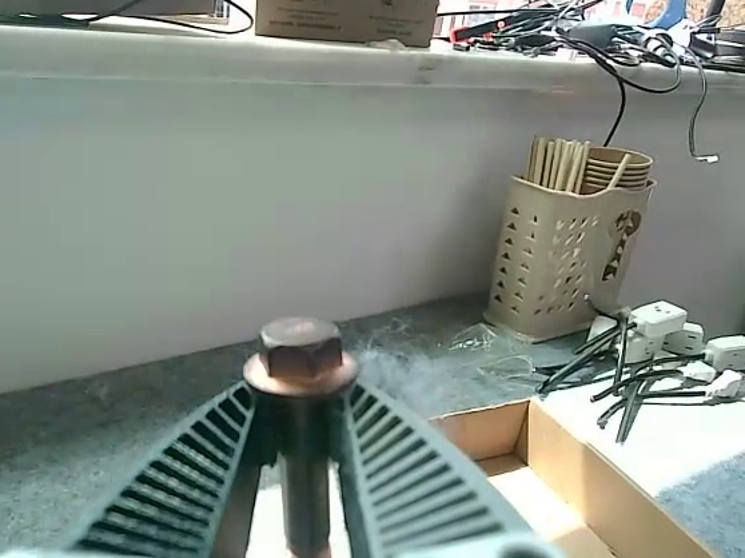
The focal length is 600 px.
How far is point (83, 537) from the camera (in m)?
0.084
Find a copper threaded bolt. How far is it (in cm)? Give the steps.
Location: (301, 347)
Opposite edges: (261, 349), (342, 349)
Apparent span = 342 − 261 = 81 px
Real span ≈ 1.5 cm
Distance from the camera = focal length × real span / apparent span = 600 × 1.5 / 81 = 11.1 cm
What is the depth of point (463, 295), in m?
0.707
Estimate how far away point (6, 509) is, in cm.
36.7
